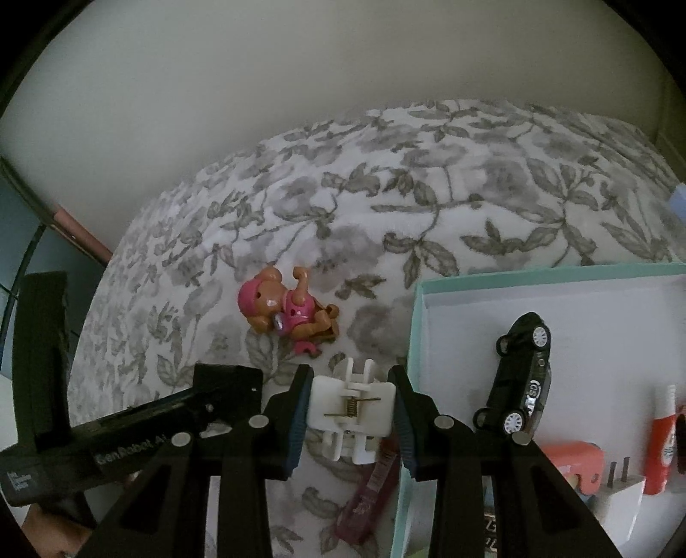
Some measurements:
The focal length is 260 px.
**Camera distance of the white clip @ [351, 407]?
A. 5 centimetres
B. 11 centimetres**
B

**Camera distance of the toy car @ [523, 374]?
A. 6 centimetres
B. 17 centimetres
C. 10 centimetres**
C

**Camera distance of the box @ [414, 344]?
A. 2 centimetres
B. 8 centimetres
C. 13 centimetres
D. 4 centimetres**
C

**Camera distance of pixel [411, 411]?
A. 9 centimetres
B. 16 centimetres**
A

**Camera distance of pixel [425, 129]?
A. 26 centimetres
B. 18 centimetres**
A

**Camera distance of pixel [418, 135]?
A. 83 centimetres
B. 56 centimetres
C. 25 centimetres
D. 38 centimetres**
C

**pixel [549, 300] vs pixel [394, 277], which is further away
A. pixel [549, 300]
B. pixel [394, 277]**
B

**How far away does pixel [426, 204] sit from the point where this was shot?
A. 70 centimetres
B. 131 centimetres
C. 20 centimetres
D. 38 centimetres**
C

